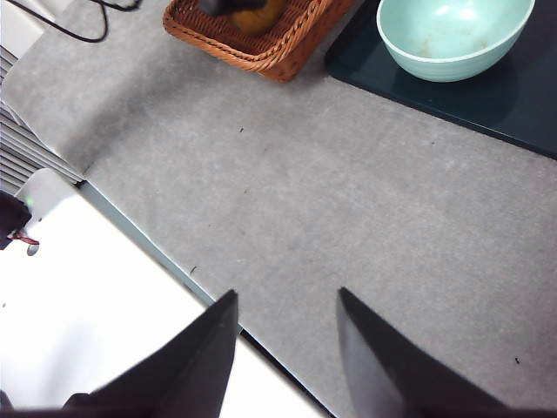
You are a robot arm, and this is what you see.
Query: Is the gap between the fingertips and the black tray at (507, 102) smaller than 200mm? Return a boolean.
Result: false
Query: How far would my fingertips travel in a straight line to get to the wicker basket at (277, 54), in mm? A rough figure will do.
Result: 296mm
Query: Which side would I find the bowl at (446, 41) on relative to my fingers, left or right?
Result: right
